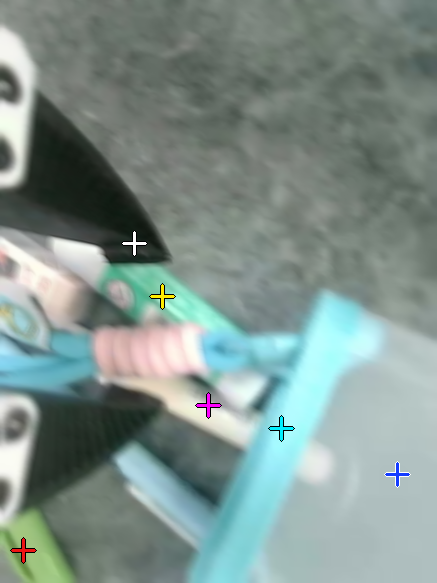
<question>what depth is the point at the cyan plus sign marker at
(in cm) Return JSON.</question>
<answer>{"estimate_cm": 10.2}</answer>
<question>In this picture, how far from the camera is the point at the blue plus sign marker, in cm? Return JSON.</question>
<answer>{"estimate_cm": 12.6}</answer>
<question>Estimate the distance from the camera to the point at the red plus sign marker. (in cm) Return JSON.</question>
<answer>{"estimate_cm": 15.2}</answer>
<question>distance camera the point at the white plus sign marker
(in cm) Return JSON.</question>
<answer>{"estimate_cm": 11.7}</answer>
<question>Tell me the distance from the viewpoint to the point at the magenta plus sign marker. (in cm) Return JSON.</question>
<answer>{"estimate_cm": 13.2}</answer>
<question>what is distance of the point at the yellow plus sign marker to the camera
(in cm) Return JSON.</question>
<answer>{"estimate_cm": 12.8}</answer>
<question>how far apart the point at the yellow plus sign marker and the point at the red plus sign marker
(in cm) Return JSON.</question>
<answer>{"estimate_cm": 11.1}</answer>
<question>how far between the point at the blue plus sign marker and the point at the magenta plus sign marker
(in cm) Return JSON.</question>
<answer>{"estimate_cm": 6.2}</answer>
